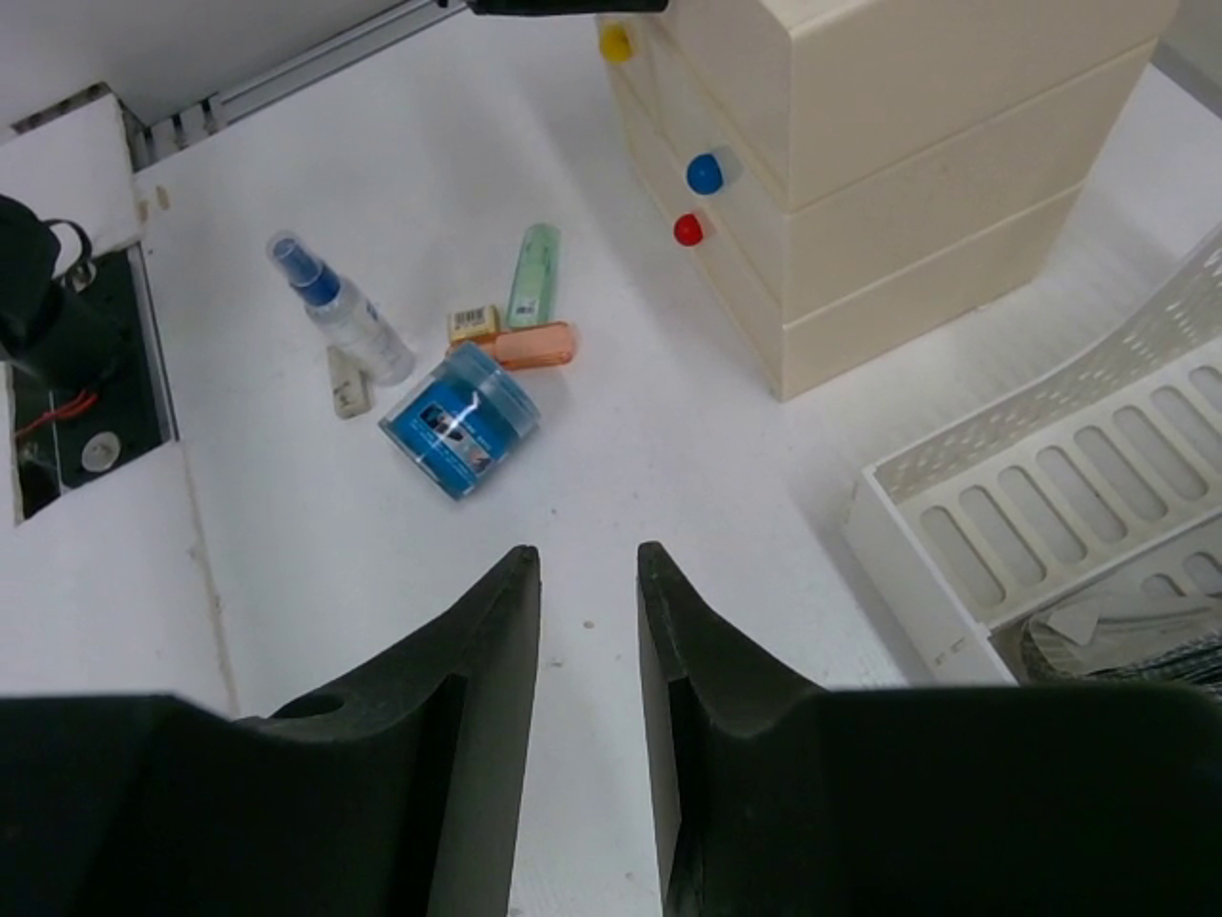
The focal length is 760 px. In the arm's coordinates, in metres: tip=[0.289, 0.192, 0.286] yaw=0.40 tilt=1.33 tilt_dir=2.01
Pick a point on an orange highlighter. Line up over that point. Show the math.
Orange highlighter: at (545, 344)
Where the gripper would land: (685, 726)
Gap right in the picture ~ -0.076 m
Gap up in the picture ~ 0.228 m
Picture right, in the arm's axes = (cos(yaw), sin(yaw)) = (cos(0.40), sin(0.40)) = (0.921, 0.389)
Picture up, in the arm's axes = (-sin(yaw), cos(yaw)) = (-0.389, 0.921)
Move = gap right * picture right + gap up * picture up = -0.076 * (0.921, 0.389) + 0.228 * (-0.389, 0.921) = (-0.159, 0.180) m
New position = tip + move = (0.289, 0.192) + (-0.159, 0.180) = (0.130, 0.372) m
Distance to move = sqrt((-0.159)**2 + 0.180**2) = 0.240 m
Already lined up (within 0.02 m)? 0.240 >= 0.02, so no
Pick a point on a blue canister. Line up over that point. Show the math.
Blue canister: at (468, 415)
Where the gripper would land: (685, 726)
Gap right in the picture ~ -0.106 m
Gap up in the picture ~ 0.157 m
Picture right, in the arm's axes = (cos(yaw), sin(yaw)) = (cos(0.40), sin(0.40)) = (0.921, 0.389)
Picture up, in the arm's axes = (-sin(yaw), cos(yaw)) = (-0.389, 0.921)
Move = gap right * picture right + gap up * picture up = -0.106 * (0.921, 0.389) + 0.157 * (-0.389, 0.921) = (-0.159, 0.103) m
New position = tip + move = (0.289, 0.192) + (-0.159, 0.103) = (0.130, 0.295) m
Distance to move = sqrt((-0.159)**2 + 0.103**2) = 0.189 m
Already lined up (within 0.02 m)? 0.189 >= 0.02, so no
